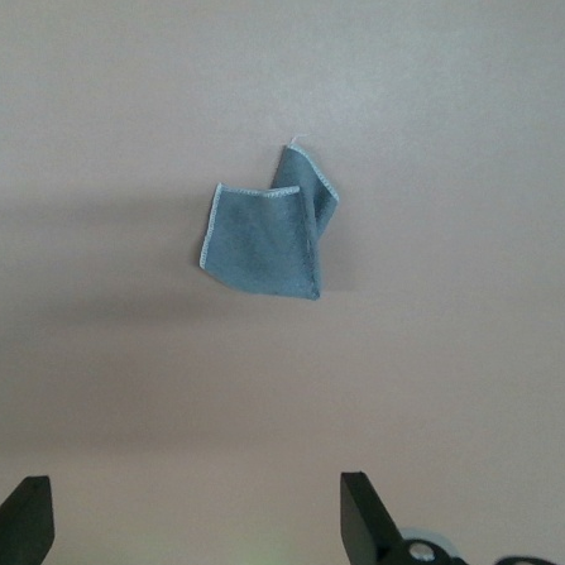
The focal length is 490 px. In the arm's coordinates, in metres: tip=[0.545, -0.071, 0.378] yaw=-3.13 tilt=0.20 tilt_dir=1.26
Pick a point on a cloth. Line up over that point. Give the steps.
Cloth: pixel (261, 243)
Spot straight below the gripper: (239, 256)
Gap right in the image: about 0.022 m
Gap up in the image: about 0.015 m
Image right, in the arm's axes = (cos(yaw), sin(yaw)) = (cos(-3.13), sin(-3.13)) = (-1.000, -0.012)
Image up, in the arm's axes = (-sin(yaw), cos(yaw)) = (0.012, -1.000)
Move = gap right * image right + gap up * image up = 0.022 * (-1.000, -0.012) + 0.015 * (0.012, -1.000) = (-0.022, -0.015) m
New position = tip + move = (0.545, -0.071) + (-0.022, -0.015) = (0.523, -0.086) m
Length of the move = sqrt((-0.022)^2 + (-0.015)^2) = 0.027 m
Lined up to begin with (within 0.02 m)? 0.027 >= 0.02, so no
